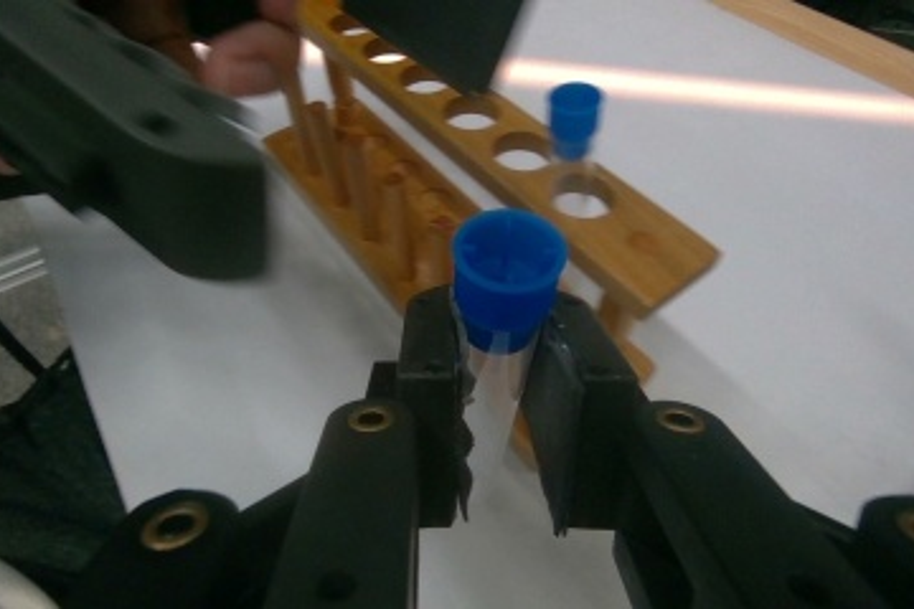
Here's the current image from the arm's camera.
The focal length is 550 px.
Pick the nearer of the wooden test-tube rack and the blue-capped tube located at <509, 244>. The blue-capped tube
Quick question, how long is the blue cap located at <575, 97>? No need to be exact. 2 cm
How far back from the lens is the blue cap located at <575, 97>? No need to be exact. 16 cm
